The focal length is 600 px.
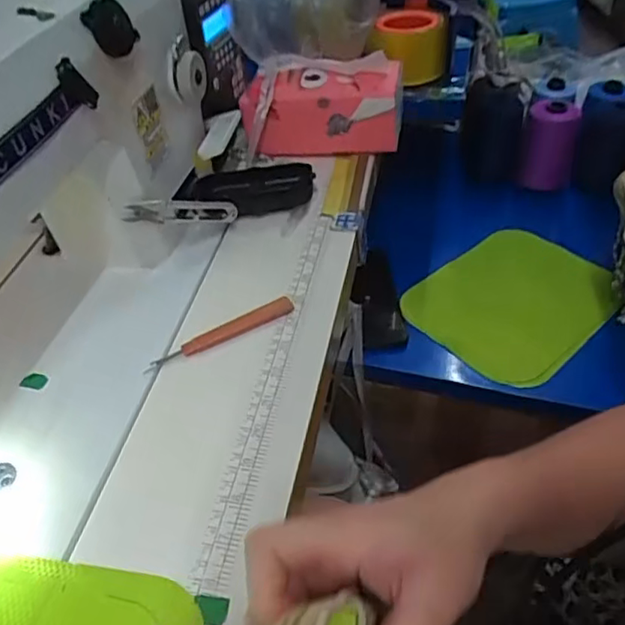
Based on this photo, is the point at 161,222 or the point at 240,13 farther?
the point at 240,13

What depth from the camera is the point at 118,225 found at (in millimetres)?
494

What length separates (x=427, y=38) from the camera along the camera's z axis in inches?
28.77

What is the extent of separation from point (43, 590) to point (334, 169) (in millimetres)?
480

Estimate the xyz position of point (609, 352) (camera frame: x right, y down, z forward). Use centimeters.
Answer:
(31.7, 4.3, 63.8)

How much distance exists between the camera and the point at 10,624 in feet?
1.060

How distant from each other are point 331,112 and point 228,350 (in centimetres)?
28.7

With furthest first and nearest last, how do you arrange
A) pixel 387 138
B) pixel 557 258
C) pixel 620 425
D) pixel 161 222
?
pixel 557 258
pixel 387 138
pixel 161 222
pixel 620 425

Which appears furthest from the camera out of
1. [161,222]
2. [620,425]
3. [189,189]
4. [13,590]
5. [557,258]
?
[557,258]

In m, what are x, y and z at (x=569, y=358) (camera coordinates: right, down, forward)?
(0.277, 0.050, 0.643)

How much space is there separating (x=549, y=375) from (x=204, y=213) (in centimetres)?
39.1

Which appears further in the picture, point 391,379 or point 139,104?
point 391,379

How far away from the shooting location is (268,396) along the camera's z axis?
0.420 meters

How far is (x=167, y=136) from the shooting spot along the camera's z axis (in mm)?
517

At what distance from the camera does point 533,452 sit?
34.6 centimetres

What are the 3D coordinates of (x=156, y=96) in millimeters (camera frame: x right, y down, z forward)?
(-127, -176, 486)

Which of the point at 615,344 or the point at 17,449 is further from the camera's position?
the point at 615,344

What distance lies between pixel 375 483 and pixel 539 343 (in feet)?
0.823

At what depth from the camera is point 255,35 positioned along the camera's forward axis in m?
0.627

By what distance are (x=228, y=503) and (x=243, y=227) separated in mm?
292

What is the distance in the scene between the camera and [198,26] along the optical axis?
0.528m

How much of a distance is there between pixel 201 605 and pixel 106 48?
1.186 ft

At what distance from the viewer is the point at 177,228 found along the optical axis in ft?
1.726
